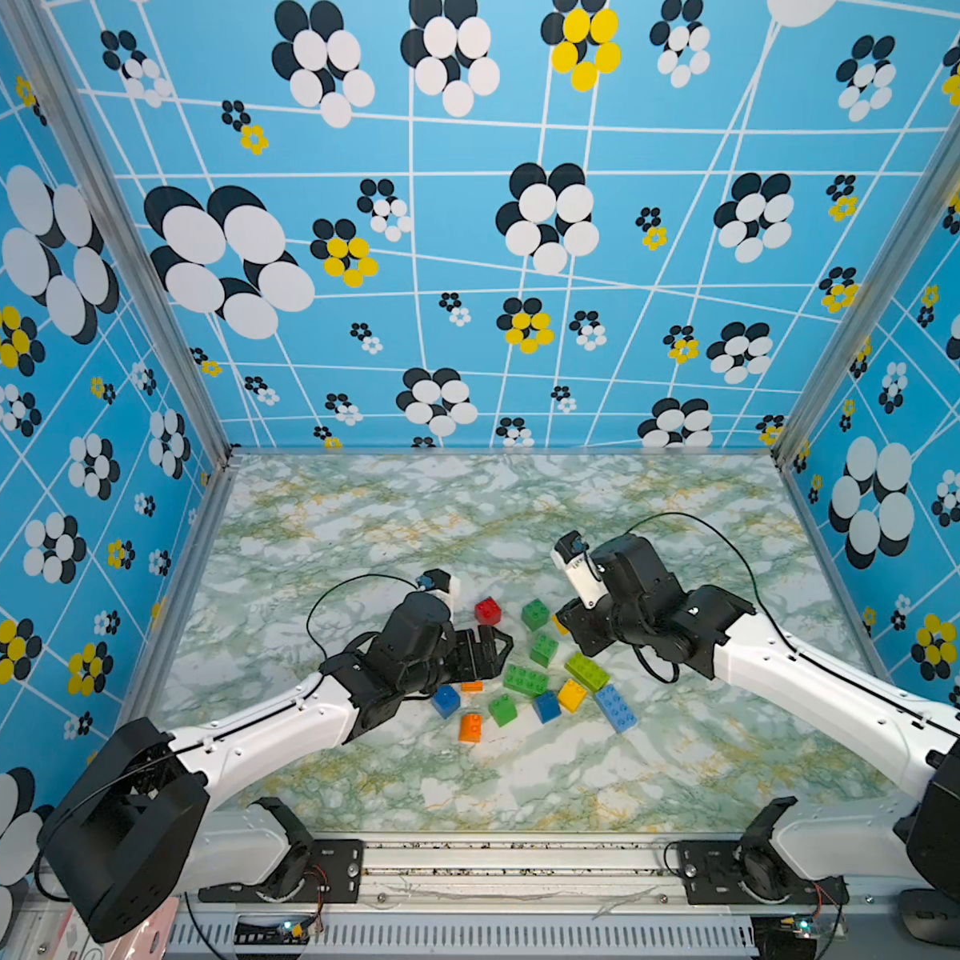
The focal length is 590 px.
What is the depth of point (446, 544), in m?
1.084
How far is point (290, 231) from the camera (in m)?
0.924
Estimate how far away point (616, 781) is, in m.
0.825
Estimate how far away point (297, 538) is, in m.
1.091
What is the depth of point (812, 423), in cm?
116.7
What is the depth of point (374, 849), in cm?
78.3
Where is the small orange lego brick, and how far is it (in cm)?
(470, 730), 84.6 cm
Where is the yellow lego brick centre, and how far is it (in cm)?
(572, 695), 88.2 cm
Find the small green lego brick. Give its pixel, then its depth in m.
(503, 708), 0.872 m
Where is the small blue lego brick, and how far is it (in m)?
(547, 708), 0.883 m
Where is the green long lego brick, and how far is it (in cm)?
(521, 679), 90.1 cm
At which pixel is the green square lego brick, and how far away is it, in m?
(535, 613), 0.954 m
